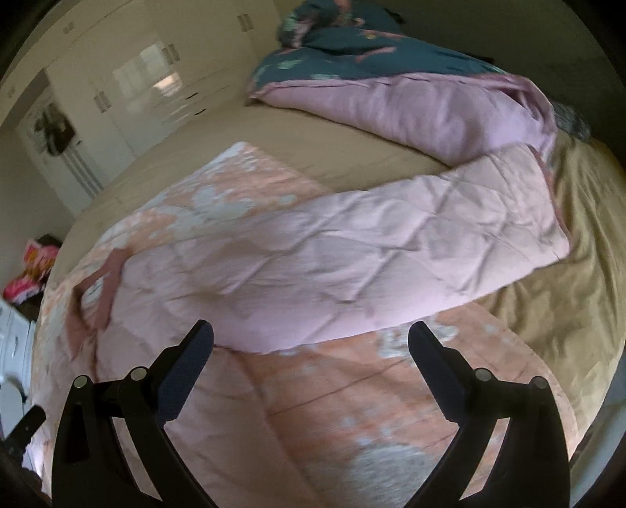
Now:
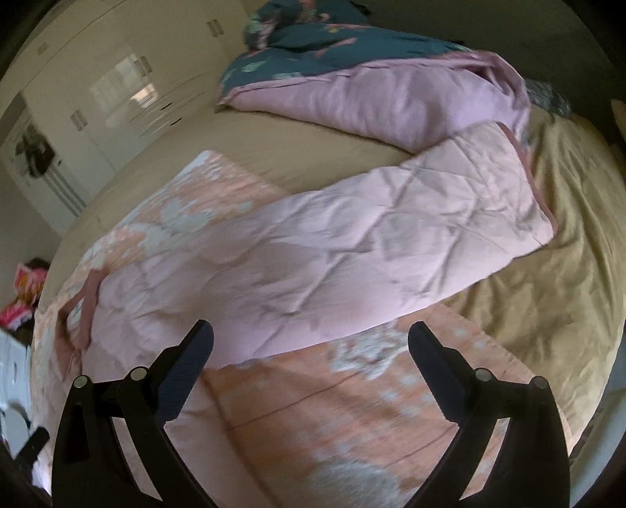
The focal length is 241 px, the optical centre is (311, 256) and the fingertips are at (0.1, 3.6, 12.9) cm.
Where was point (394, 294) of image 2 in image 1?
[438, 290]
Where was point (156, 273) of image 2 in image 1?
[194, 256]
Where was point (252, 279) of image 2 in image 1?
[307, 268]
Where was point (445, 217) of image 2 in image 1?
[481, 226]
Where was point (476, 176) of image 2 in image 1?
[507, 192]
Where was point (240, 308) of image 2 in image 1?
[296, 294]
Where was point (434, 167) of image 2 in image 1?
[472, 181]
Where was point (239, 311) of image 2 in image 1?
[295, 297]
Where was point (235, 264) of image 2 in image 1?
[289, 252]
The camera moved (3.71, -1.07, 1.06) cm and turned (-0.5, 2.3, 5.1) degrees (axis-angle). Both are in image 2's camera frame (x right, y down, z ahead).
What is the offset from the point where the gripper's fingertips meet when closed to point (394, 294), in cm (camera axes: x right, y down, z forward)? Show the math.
Same point in image 1: (438, 290)
Lens distortion: too large to triangulate
Depth: about 17.3 cm
Right of the camera: about 6.3 cm
Down from the camera: about 2.8 cm
From the fingertips = (right, down, depth) - fingertips = (6.3, 2.8, 17.3) - (0.1, 3.6, 12.9) = (6.2, -0.8, 4.4) cm
Would closing now pinch that exact spot? no
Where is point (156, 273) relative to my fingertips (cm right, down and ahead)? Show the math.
Same point in image 1: (194, 256)
Lens distortion: too large to triangulate
Depth: about 23.7 cm
Right of the camera: about -18.0 cm
Down from the camera: about 2.0 cm
From the fingertips = (right, down, depth) - fingertips = (-18.0, 2.0, 23.7) - (0.1, 3.6, 12.9) = (-18.1, -1.6, 10.8) cm
Would closing now pinch that exact spot? no
